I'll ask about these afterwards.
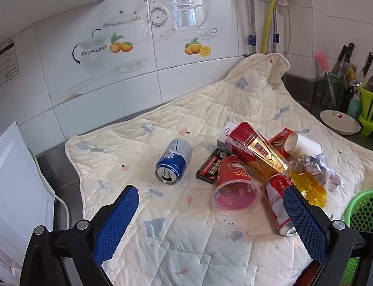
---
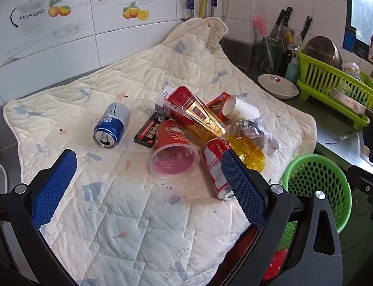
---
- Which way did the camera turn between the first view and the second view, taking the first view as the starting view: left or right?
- right
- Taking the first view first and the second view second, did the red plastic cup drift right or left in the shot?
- left
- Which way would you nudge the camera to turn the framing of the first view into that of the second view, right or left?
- right
